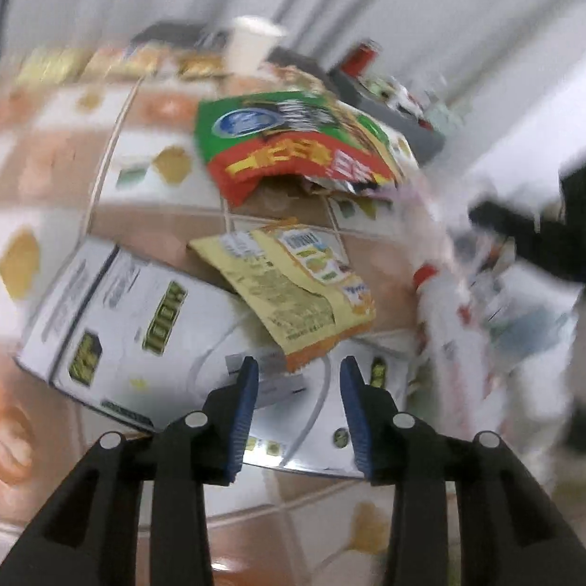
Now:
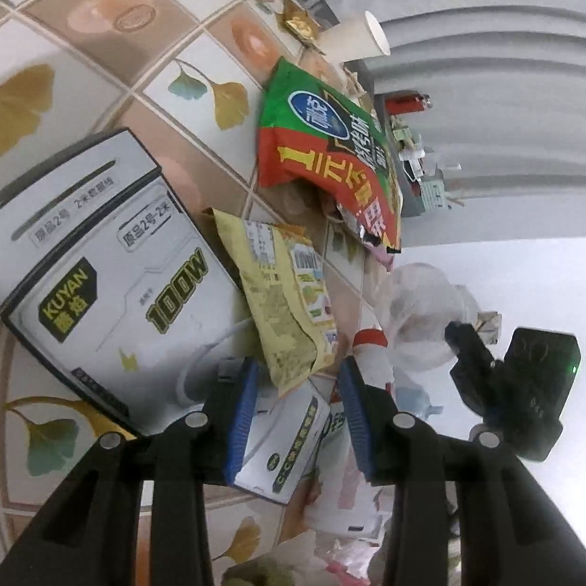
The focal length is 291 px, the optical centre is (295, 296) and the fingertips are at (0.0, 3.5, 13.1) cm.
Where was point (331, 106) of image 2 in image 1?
[256, 109]
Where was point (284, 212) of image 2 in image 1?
[269, 213]
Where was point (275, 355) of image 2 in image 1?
[278, 324]
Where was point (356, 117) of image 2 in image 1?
[284, 101]
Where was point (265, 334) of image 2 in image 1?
[262, 311]
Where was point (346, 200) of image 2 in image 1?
[309, 170]
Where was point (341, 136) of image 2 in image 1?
[272, 125]
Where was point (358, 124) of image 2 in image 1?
[289, 105]
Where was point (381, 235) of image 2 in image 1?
[371, 178]
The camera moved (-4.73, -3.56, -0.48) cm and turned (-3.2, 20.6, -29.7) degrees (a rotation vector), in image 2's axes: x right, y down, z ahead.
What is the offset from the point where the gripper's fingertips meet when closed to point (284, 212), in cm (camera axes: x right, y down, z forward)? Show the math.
In image 1: (269, 213)
Lens distortion: small
With the camera's turn undone = (269, 213) rotated by (3.2, -20.6, 29.7) degrees = (215, 159)
Shift in x = 215 - 284 = -69 px
Pixels from centre = 215 - 295 = -80 px
Depth = (focal length * move right - pixels from centre * move ahead) / shift = (291 * (-4.73) - (-80) * (-0.48)) / (-69) = (-1376.43 - 38.4) / (-69) = -1414.83 / (-69) = 20.5 cm
Right of the camera ≈ -0.8 cm
Down from the camera ≈ -6.2 cm
Offset = (right, down, depth) - fingertips = (-0.8, -6.2, 20.5) - (0.0, 3.5, 13.1) = (-0.8, -9.7, 7.4) cm
Between the fingers? no
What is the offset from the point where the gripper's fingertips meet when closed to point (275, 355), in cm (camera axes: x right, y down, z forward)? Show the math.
In image 1: (278, 324)
Lens distortion: small
With the camera's turn undone = (278, 324) rotated by (3.2, -20.6, 29.7) degrees = (162, 268)
Shift in x = 162 - 275 = -113 px
Pixels from centre = 162 - 295 = -133 px
Depth = (focal length * move right - pixels from centre * move ahead) / shift = (291 * (-4.73) - (-133) * (-0.48)) / (-113) = (-1376.43 - 63.84) / (-113) = -1440.27 / (-113) = 12.7 cm
Right of the camera = (x - centre x) * depth / focal length = (275 - 295) * 12.7 / 291 = -0.9 cm
Down from the camera = (y - centre y) * depth / focal length = (355 - 296) * 12.7 / 291 = 2.6 cm
Offset = (right, down, depth) - fingertips = (-0.9, 2.6, 12.7) - (0.0, 3.5, 13.1) = (-0.9, -0.9, -0.4) cm
Between the fingers? yes
